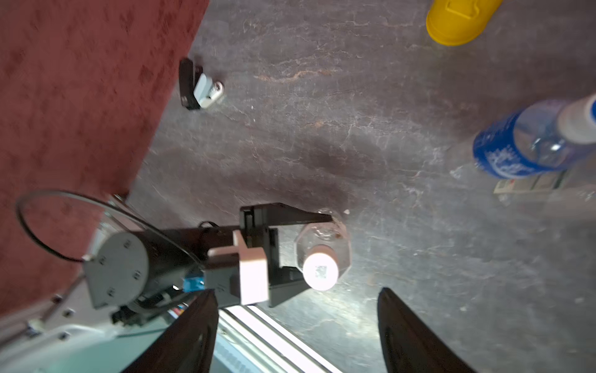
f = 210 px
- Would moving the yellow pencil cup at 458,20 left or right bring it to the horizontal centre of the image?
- left
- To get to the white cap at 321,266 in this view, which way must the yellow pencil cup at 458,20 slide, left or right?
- left
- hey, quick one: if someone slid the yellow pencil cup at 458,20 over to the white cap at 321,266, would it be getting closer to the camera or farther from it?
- closer
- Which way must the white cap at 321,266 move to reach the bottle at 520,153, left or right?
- right
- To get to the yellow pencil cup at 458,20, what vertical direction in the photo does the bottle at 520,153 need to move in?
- up
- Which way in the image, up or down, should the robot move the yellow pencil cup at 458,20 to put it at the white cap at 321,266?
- down
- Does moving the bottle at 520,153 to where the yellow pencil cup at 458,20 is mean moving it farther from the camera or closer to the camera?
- farther
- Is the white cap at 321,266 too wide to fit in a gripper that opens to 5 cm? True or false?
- false
